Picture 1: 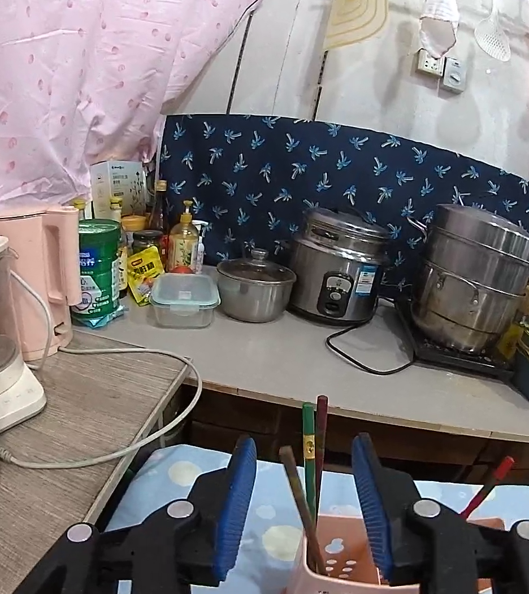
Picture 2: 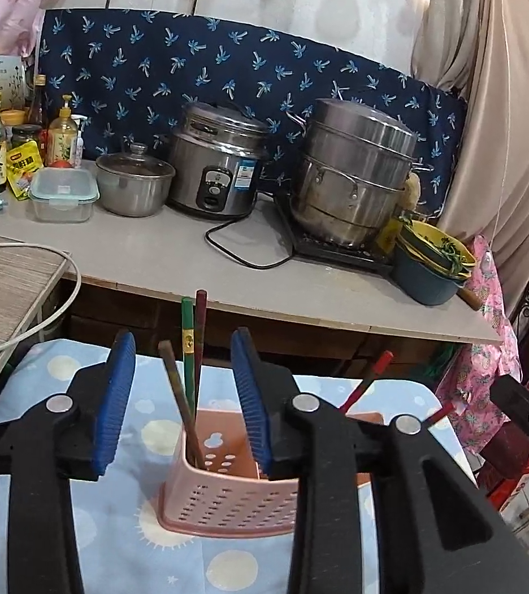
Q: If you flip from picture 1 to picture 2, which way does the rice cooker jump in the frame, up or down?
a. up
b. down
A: a. up
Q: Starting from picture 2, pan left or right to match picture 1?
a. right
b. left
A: b. left
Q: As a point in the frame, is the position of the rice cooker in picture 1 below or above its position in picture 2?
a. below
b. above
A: a. below
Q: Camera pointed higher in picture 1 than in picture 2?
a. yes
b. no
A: a. yes
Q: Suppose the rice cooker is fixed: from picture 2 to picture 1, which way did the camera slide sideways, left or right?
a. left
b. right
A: a. left
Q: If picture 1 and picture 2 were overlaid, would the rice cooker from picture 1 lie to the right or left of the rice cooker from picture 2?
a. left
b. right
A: b. right
